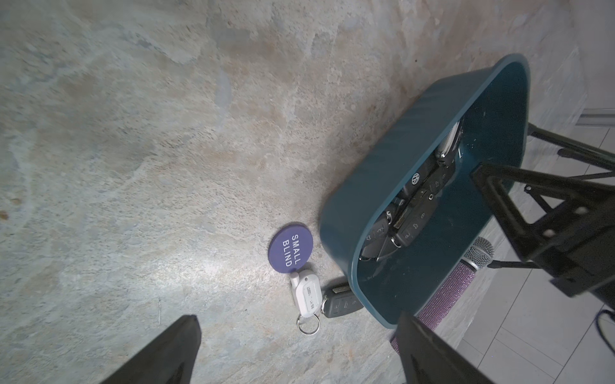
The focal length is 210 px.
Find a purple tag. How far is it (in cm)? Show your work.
Pixel: (291, 245)
Edges: (278, 271), (303, 225)
Apparent span = sqrt((303 - 278)^2 + (271 - 225)^2) = 52 px
Real span: about 4.7 cm
Depth = focal length * real span / apparent span = 210 * 4.7 / 52 = 19.0 cm
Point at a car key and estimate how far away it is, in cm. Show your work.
Pixel: (340, 301)
Edges: (335, 287), (344, 315)
Apparent span = sqrt((344 - 335)^2 + (315 - 287)^2) = 29 px
Real span: about 3.3 cm
Depth = focal length * real span / apparent span = 210 * 3.3 / 29 = 23.9 cm
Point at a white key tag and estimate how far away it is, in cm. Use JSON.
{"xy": [304, 280], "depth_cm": 21.3}
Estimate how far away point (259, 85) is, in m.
0.15
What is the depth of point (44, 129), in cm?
10.5
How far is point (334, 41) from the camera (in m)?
0.16
